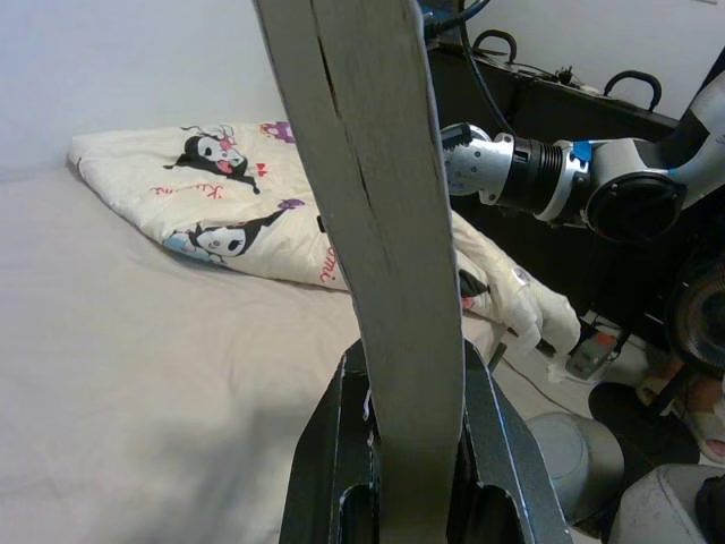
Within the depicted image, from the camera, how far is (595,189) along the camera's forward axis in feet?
1.102

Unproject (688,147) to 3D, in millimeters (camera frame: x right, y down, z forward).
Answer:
(221, -84, 314)

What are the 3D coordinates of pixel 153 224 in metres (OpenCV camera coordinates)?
(-0.386, -0.082, 0.838)

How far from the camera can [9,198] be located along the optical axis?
848mm

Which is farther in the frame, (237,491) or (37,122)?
(37,122)

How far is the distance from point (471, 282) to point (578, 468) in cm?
56.8

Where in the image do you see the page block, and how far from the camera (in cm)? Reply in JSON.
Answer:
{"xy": [375, 226], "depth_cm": 5.9}

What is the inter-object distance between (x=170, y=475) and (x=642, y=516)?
45.9 centimetres

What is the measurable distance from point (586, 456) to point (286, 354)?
1.569ft

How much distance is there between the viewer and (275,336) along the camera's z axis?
0.743 meters

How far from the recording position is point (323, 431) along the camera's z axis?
0.071 metres

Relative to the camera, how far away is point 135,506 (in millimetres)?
477

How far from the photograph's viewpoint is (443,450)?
69 mm

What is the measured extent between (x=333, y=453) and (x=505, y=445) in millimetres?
25

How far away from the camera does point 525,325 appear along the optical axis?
87.6 cm

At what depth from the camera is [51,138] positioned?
0.917 m

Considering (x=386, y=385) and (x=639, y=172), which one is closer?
(x=386, y=385)

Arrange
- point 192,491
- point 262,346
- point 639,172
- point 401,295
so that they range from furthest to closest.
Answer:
point 262,346 → point 192,491 → point 639,172 → point 401,295
